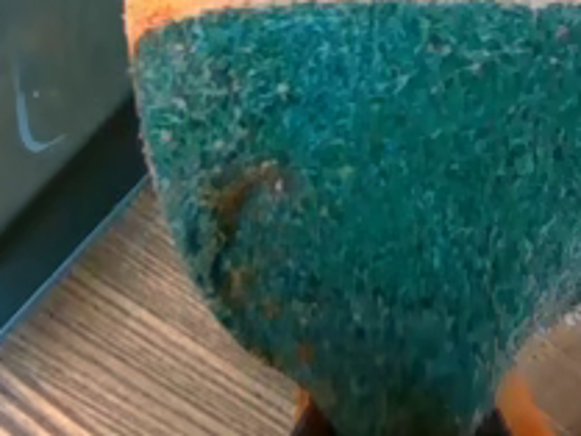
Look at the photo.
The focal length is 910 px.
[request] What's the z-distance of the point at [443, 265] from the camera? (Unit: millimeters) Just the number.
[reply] 74
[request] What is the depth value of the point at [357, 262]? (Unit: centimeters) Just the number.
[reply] 7.5
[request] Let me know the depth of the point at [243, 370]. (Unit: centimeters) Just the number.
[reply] 21.9
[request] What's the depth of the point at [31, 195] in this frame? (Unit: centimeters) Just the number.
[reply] 19.7
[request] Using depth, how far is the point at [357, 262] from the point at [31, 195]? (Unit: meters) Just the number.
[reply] 0.136
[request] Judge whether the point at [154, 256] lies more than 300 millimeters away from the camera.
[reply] no
